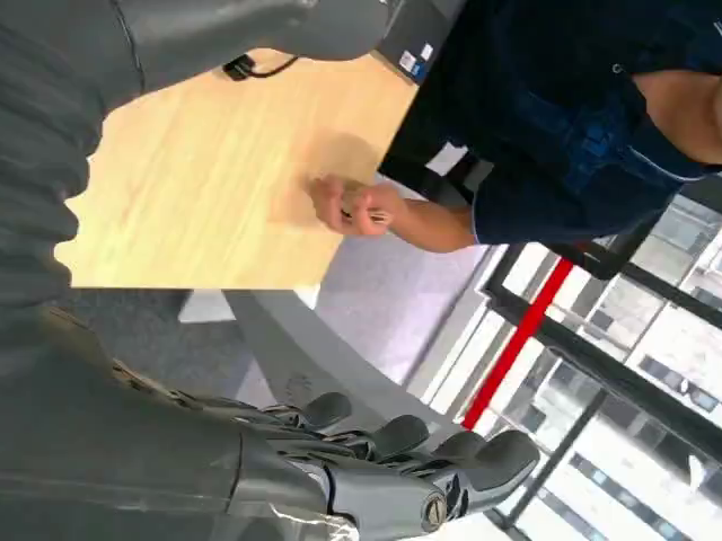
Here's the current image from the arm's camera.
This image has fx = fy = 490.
Distance, point <281, 266> to point <705, 425>? Answer in meters. Roughly is fine. Digits only.
2.6
Distance of point <172, 207> from camera < 0.2 m? True or false?
false
Could you check if point <425, 356> is closer to the camera than 6 m? True or false?
true
How far does point <373, 348> lie from the point of view of this shot? Answer in meters. Roughly is fine. Digits only.
2.7
Is point <281, 266> more in the foreground than point <194, 88>? True or false?
false
For point <561, 502> and point <705, 425>, whose distance to the camera is larger?
point <561, 502>
Based on this photo, what's the distance between point <425, 356> and point <194, 88>? Answer in meters. Roughly is fine. Digits only.
3.1
how far between point <172, 207> and point <373, 348>
Answer in meters. Roughly is fine. Digits only.
2.3
